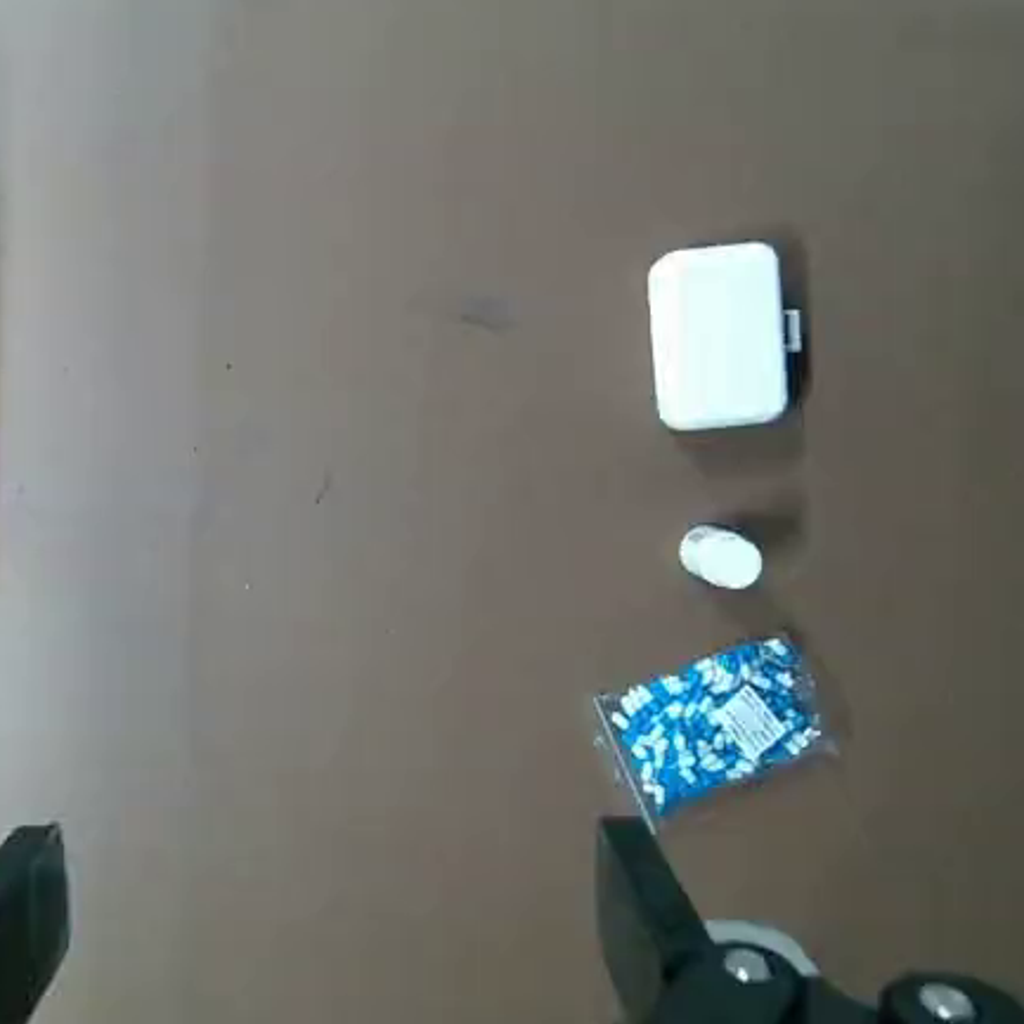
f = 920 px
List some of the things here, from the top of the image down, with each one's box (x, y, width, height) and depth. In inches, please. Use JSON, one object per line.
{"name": "white round object", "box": [679, 525, 85, 64], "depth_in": 21.5}
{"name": "bag of blue capsules", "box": [596, 636, 239, 189], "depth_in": 23.1}

